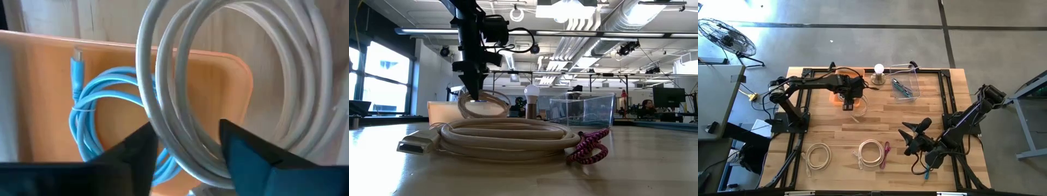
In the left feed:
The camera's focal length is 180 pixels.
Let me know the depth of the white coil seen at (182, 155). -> 3.7 inches
